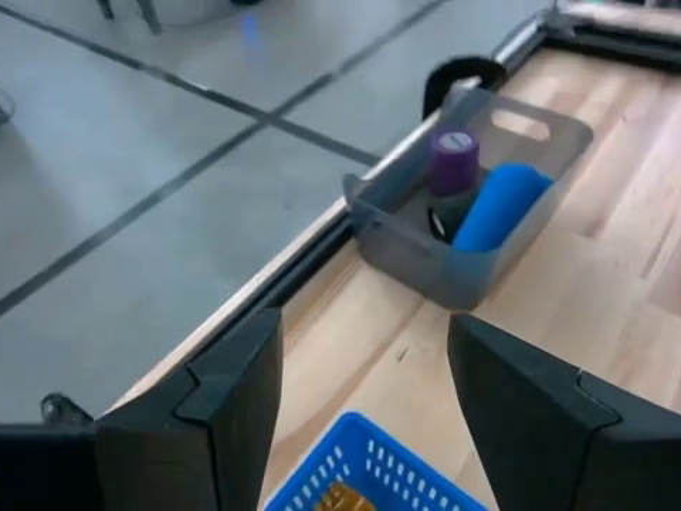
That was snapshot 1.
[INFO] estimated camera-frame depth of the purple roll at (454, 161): 0.44 m
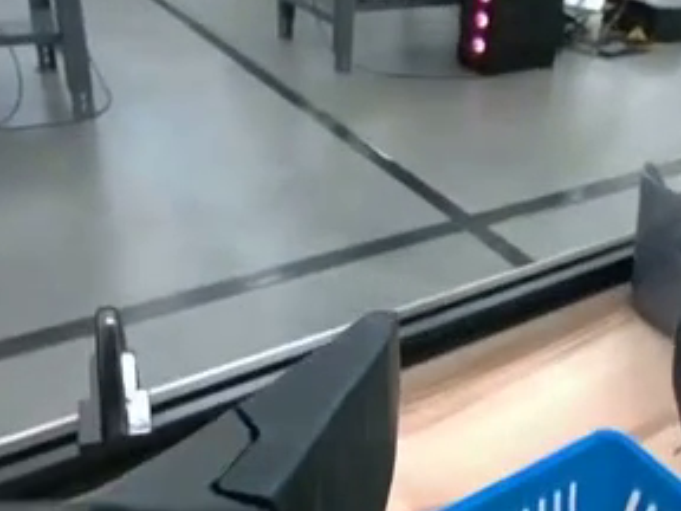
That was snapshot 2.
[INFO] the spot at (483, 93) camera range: 3.39 m
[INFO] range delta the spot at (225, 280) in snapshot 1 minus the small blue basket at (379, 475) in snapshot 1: 1.25 m
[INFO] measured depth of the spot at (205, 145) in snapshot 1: 2.12 m
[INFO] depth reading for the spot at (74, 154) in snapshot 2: 2.69 m
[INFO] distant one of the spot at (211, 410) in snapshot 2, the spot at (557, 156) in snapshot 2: the spot at (557, 156) in snapshot 2
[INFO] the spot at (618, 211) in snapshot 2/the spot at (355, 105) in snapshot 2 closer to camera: the spot at (618, 211) in snapshot 2
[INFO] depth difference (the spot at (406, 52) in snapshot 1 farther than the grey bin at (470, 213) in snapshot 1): 2.20 m
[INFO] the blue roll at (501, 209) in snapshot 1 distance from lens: 0.36 m
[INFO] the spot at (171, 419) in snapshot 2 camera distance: 0.32 m
